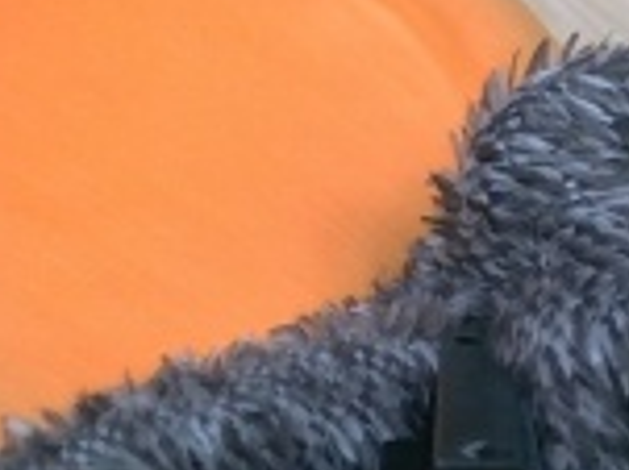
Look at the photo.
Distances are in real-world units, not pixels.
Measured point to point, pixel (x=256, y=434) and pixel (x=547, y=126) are 4 centimeters apart.
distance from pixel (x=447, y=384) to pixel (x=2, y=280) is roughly 8 centimeters
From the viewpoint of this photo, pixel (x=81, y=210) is 15 centimeters away.
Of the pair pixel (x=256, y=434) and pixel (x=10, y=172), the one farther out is pixel (x=10, y=172).
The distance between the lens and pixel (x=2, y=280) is 14 centimeters.
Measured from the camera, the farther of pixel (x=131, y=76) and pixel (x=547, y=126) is pixel (x=131, y=76).
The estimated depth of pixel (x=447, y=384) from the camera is 8 centimeters.
